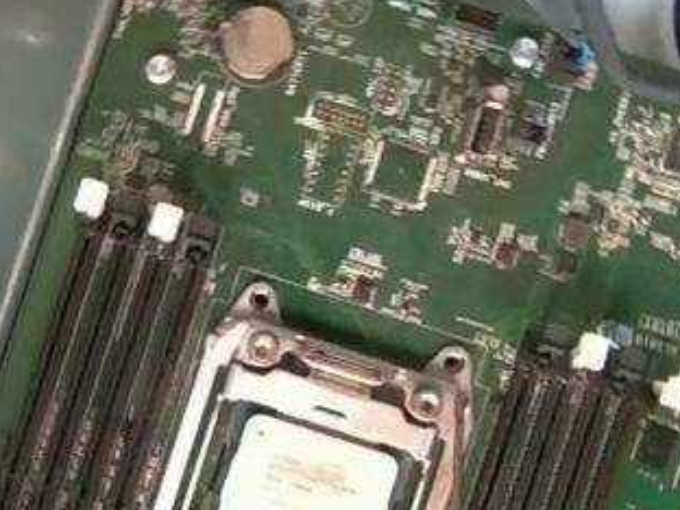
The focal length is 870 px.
Query: how far between the cpu cover near x=341, y=367 and the round silver coin battery near x=258, y=40
In centimetres, please. Tell me briefly.
Result: About 9.1 cm.
Query: Estimate the true distance between the spot at pixel x=508, y=59 and the spot at pixel x=299, y=441. In centimetres, please. Tell me briefly.
Result: About 11.9 cm, straight-line.
Query: please estimate depth for the spot at pixel x=674, y=221
In centimetres, please. Answer in a sentence.
Result: The camera is 24.6 cm from the spot at pixel x=674, y=221.
Query: camera to the spot at pixel x=299, y=441 distance pls
In centimetres, please. Tell me briefly.
Result: Somewhere near 23.0 cm.
Query: Kindly provide the distance between the spot at pixel x=186, y=319 and the spot at pixel x=410, y=356. In centimetres, please. Tell me briefly.
Result: approx 6.2 cm
Query: In this picture, how far from the camera is the cpu cover near x=341, y=367 in centimetres? Tell me briefly.
Result: Estimated at 23.3 cm.
Query: What is the depth value of the round silver coin battery near x=258, y=40 in centimetres? Answer in a sentence.
Result: The camera is 23.3 cm from the round silver coin battery near x=258, y=40.
